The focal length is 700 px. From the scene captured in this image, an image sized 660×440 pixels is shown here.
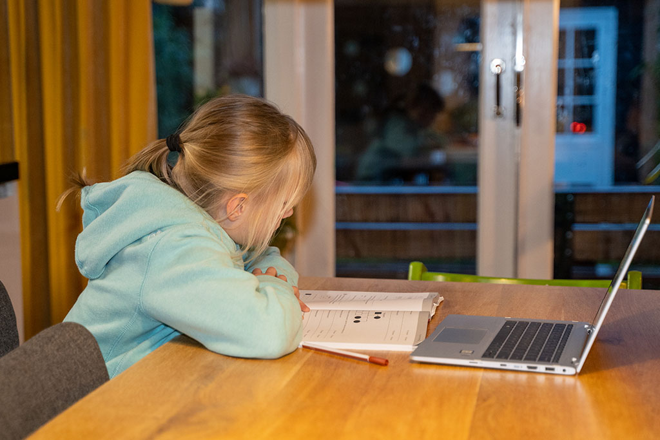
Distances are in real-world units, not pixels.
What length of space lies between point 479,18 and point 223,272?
7.86 ft

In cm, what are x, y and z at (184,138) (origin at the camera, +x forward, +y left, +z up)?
(133, 27, 15)

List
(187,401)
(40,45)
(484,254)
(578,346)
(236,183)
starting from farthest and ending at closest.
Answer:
(484,254), (40,45), (236,183), (578,346), (187,401)

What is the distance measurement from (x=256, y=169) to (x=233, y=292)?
31cm

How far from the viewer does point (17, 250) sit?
2.53m

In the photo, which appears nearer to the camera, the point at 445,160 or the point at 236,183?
the point at 236,183

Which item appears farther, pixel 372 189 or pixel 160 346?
pixel 372 189

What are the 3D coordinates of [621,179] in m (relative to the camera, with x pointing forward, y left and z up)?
(3.11, -1.29, 0.18)

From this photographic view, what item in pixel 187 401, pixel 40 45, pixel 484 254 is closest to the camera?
pixel 187 401

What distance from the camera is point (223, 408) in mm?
862

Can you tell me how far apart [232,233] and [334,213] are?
6.49ft

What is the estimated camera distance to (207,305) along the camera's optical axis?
106 centimetres

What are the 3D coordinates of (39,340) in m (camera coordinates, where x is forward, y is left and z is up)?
(0.87, 0.36, -0.15)

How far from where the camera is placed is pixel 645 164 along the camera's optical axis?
3080mm

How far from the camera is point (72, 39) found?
278 centimetres

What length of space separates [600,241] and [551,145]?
0.51m

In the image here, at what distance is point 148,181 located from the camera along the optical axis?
122cm

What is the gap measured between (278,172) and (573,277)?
227cm

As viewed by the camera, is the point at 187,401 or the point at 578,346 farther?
the point at 578,346

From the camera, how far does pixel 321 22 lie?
3.21m

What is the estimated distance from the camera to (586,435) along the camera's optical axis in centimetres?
79

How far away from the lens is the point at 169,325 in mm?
1131

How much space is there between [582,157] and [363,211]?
39.9 inches
